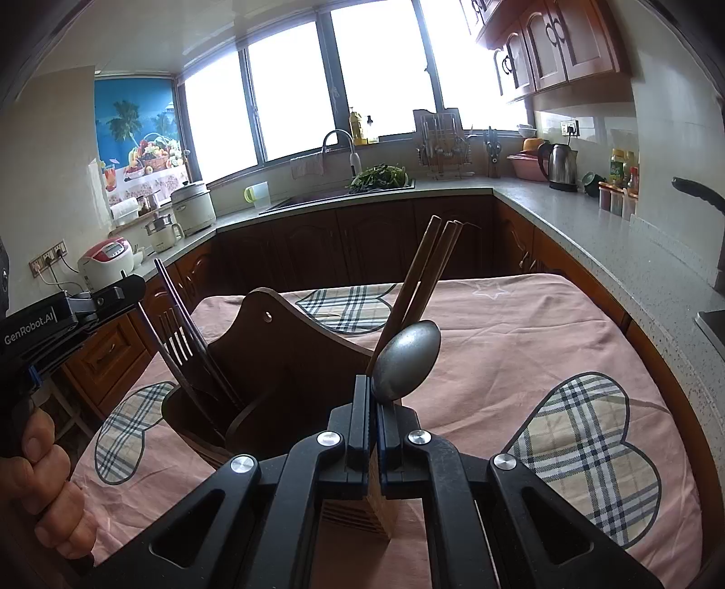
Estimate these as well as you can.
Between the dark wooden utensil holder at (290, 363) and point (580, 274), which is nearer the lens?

dark wooden utensil holder at (290, 363)

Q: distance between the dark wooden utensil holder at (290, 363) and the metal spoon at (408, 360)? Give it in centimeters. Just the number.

8.8

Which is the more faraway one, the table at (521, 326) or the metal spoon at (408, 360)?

table

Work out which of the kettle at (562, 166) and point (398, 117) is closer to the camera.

kettle at (562, 166)

